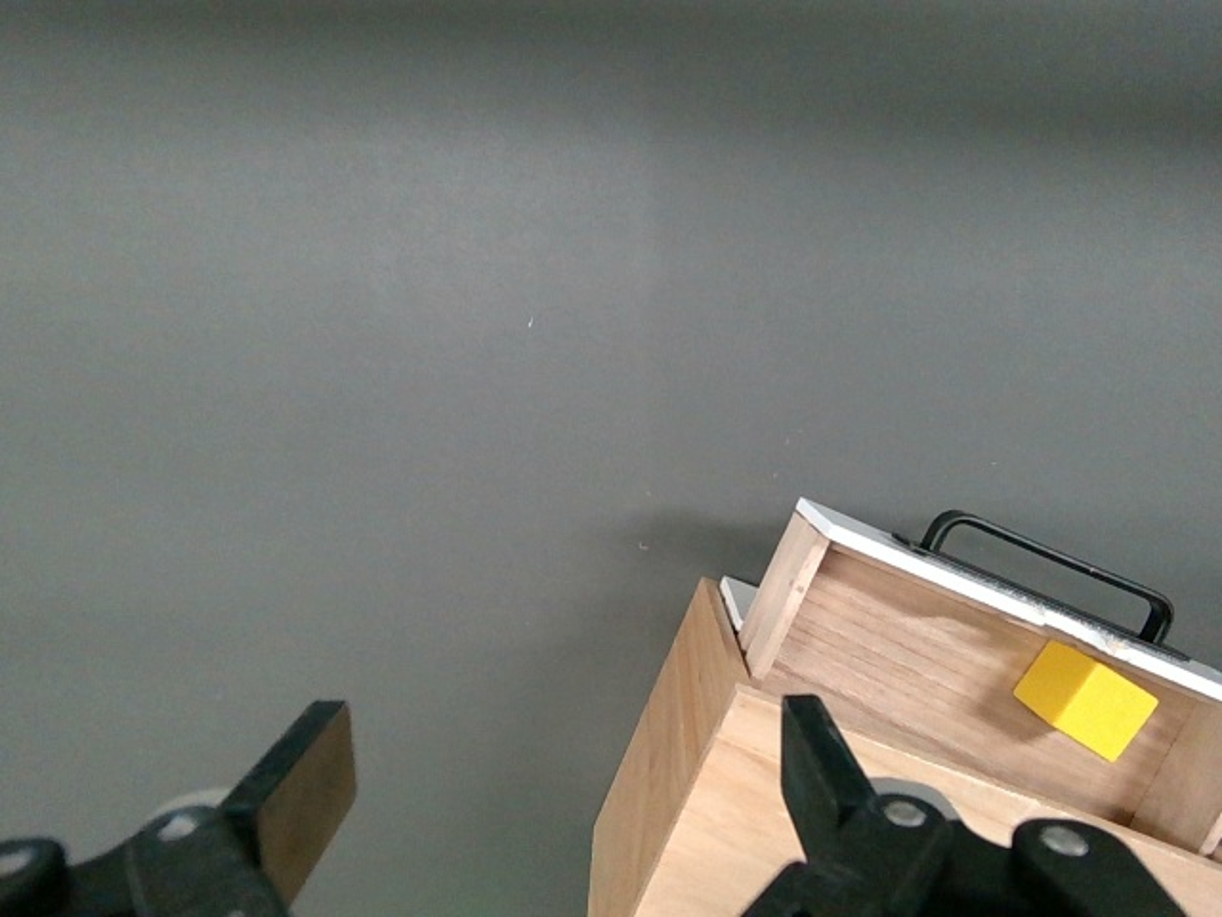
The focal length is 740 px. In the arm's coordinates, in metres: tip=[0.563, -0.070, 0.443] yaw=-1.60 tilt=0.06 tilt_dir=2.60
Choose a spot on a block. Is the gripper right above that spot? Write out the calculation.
Block: at (1083, 698)
Spot straight below the gripper: (621, 464)
Error right in the image ≈ 0.291 m
Error up in the image ≈ -0.131 m
Image right, in the arm's axes = (cos(yaw), sin(yaw)) = (cos(-1.60), sin(-1.60)) = (-0.029, -1.000)
Image up, in the arm's axes = (-sin(yaw), cos(yaw)) = (1.000, -0.029)
Move = error right · image right + error up · image up = 0.291 · (-0.029, -1.000) + (-0.131) · (1.000, -0.029) = (-0.139, -0.287) m
New position = tip + move = (0.563, -0.070) + (-0.139, -0.287) = (0.424, -0.357) m
Length of the move = √((-0.139)² + (-0.287)²) = 0.319 m
Lined up (within 0.02 m)? 0.319 ≥ 0.02, so no
